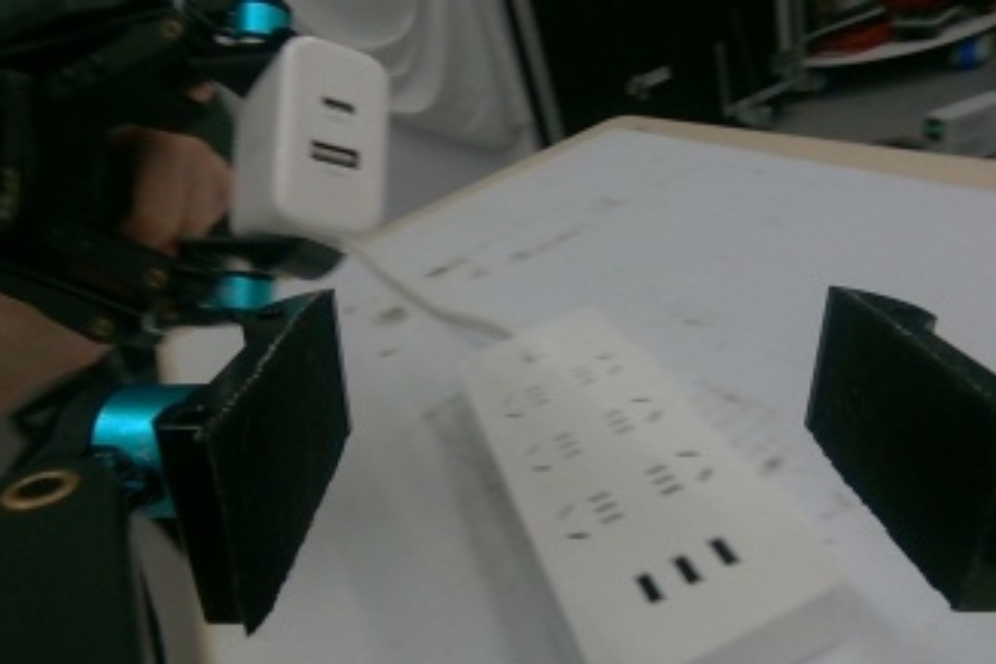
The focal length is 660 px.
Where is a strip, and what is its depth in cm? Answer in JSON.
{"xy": [644, 498], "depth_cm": 25.1}
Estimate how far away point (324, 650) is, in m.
0.273
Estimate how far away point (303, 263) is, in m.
0.178
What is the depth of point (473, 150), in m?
1.997
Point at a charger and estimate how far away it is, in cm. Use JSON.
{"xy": [315, 144], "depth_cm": 15.9}
